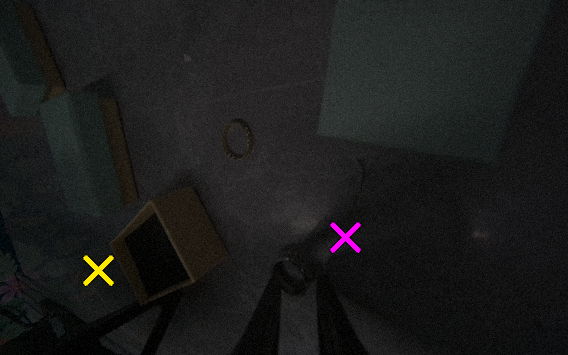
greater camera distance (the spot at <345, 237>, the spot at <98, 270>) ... the spot at <98, 270>
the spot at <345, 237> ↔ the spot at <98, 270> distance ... 12 inches
